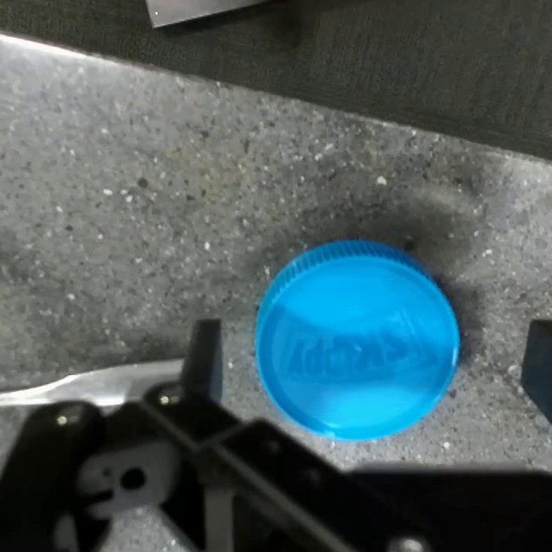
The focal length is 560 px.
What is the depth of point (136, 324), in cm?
21.3
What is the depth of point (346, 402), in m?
0.20
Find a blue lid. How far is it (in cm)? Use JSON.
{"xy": [358, 330], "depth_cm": 19.6}
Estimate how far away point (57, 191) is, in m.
0.20
